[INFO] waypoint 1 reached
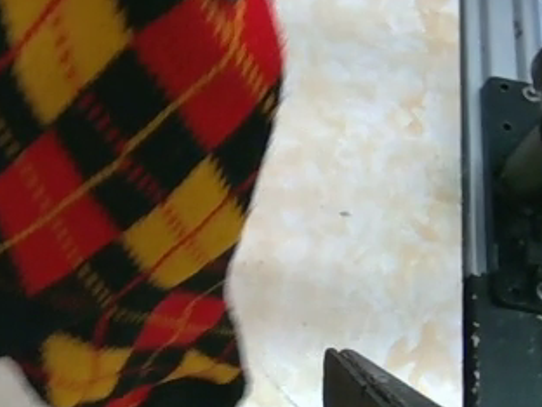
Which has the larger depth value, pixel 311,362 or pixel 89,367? Pixel 311,362.
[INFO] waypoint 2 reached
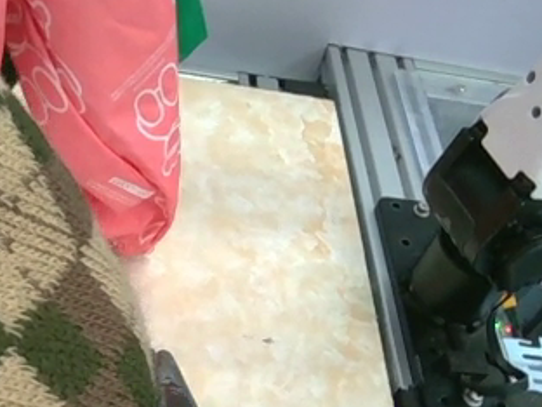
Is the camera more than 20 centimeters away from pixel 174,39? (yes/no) Yes.
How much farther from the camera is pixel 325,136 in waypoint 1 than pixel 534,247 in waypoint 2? 10.1 centimeters.
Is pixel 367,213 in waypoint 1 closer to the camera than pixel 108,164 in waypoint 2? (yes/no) No.
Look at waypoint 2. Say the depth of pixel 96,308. About 9.4 centimeters.
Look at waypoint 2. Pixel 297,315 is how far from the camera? About 55.2 centimeters.
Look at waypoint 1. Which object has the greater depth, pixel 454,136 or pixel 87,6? Pixel 454,136.
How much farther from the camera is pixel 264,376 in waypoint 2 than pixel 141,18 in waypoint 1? 37.0 centimeters.
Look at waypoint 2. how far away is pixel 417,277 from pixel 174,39 About 27.9 centimeters.
